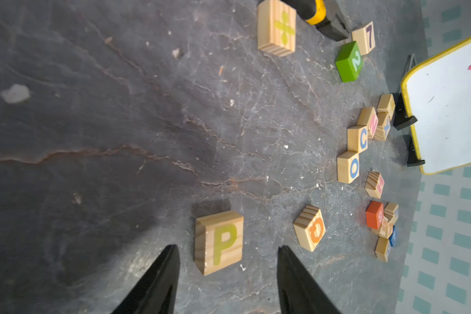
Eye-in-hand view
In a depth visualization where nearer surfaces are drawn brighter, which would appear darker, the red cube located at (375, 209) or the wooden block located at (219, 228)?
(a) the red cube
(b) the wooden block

a

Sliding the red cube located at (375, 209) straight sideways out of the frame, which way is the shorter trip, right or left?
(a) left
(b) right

b

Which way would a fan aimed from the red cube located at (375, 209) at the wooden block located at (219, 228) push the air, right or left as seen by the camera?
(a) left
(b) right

a

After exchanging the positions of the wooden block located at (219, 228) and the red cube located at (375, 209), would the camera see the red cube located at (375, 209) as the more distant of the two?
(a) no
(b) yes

a

